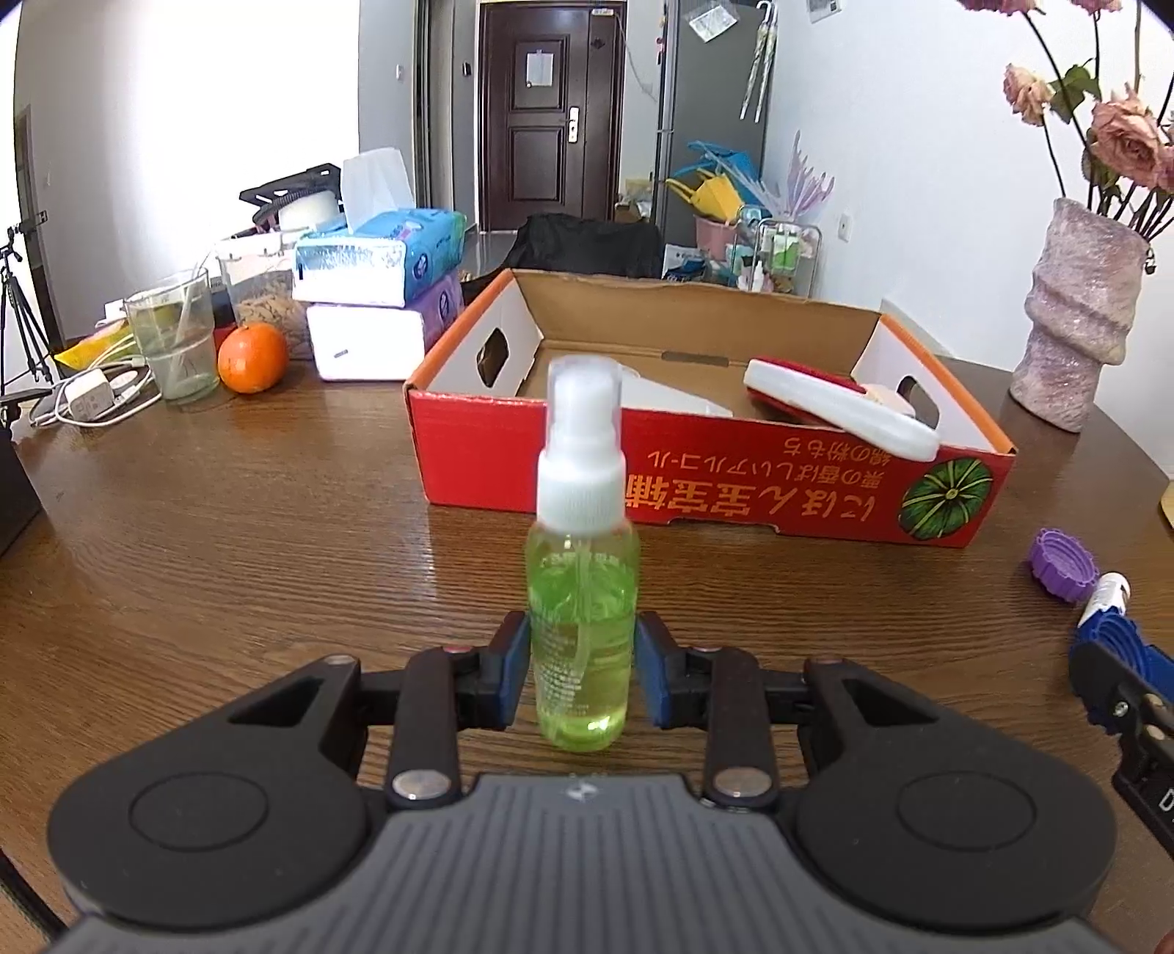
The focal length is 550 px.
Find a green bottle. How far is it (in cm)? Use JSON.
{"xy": [580, 548], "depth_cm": 13.3}
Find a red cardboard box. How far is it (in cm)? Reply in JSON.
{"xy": [670, 468], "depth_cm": 25.8}
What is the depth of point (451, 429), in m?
0.256
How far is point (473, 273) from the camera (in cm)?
321.0
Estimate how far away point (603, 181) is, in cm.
400.4
